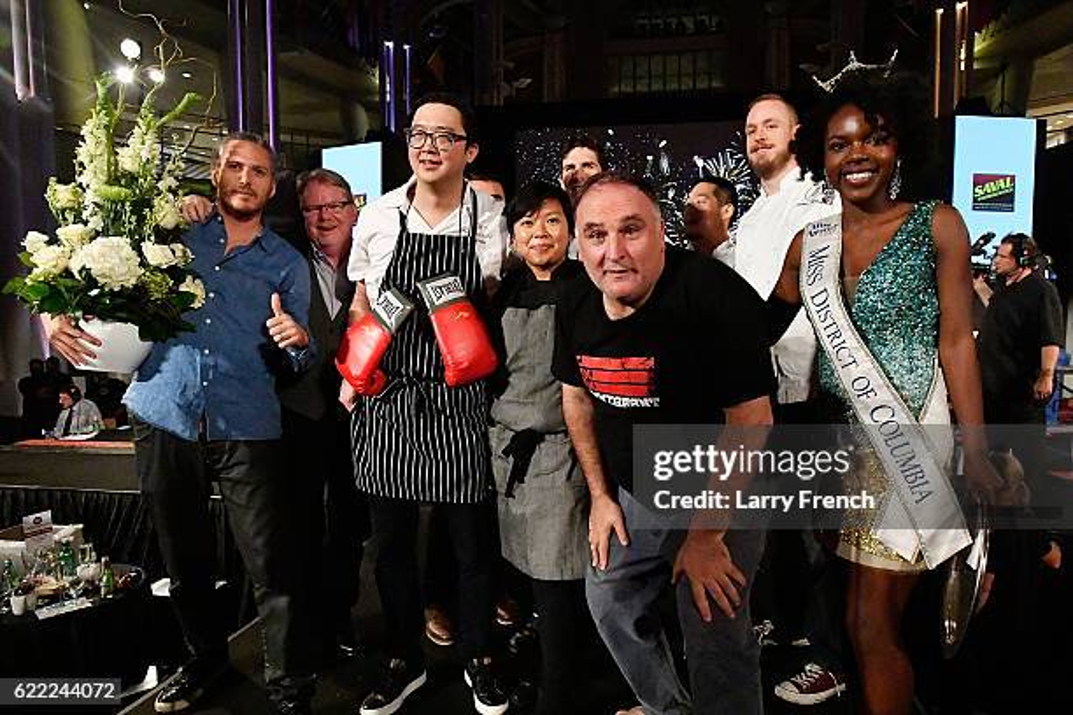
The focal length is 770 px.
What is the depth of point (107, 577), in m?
3.010
